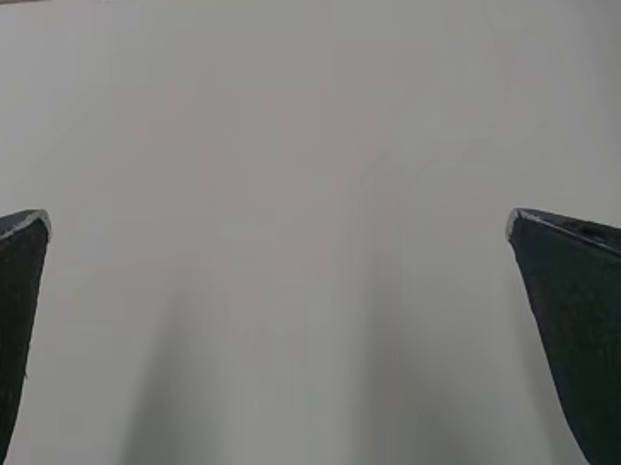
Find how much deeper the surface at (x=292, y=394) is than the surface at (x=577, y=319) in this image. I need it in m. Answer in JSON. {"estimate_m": 0.046}
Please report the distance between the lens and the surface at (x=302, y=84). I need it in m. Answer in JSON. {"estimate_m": 0.196}
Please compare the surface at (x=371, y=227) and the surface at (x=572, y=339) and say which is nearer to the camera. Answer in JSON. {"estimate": "surface at (x=572, y=339)"}
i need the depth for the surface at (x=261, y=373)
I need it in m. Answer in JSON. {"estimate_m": 0.138}
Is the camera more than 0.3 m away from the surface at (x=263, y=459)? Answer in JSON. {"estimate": false}
